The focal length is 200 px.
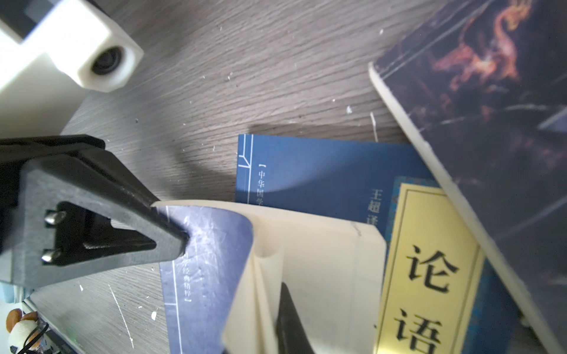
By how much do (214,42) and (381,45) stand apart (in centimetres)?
10.1

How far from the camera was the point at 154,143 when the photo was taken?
176 millimetres

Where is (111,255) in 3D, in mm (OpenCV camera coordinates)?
(-94, 42, 116)

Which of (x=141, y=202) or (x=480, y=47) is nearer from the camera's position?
(x=480, y=47)

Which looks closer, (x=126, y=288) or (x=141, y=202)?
(x=141, y=202)

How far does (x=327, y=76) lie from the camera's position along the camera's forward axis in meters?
0.10

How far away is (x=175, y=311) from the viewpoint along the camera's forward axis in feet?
0.43

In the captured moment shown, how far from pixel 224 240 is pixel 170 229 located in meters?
0.03

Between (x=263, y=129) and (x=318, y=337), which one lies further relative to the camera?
(x=263, y=129)

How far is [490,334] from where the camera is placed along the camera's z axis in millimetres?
74

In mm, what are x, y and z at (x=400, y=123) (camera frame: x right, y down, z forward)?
(51, -20, 78)

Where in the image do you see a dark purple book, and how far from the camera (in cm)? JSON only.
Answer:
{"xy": [490, 107], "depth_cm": 6.3}

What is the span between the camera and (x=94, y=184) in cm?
10.2

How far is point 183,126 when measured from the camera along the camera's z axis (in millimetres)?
155

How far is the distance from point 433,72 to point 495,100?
0.02 metres

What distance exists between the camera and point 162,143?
0.17 meters

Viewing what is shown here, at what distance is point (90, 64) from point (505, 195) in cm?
16.8

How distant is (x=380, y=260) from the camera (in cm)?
8.3
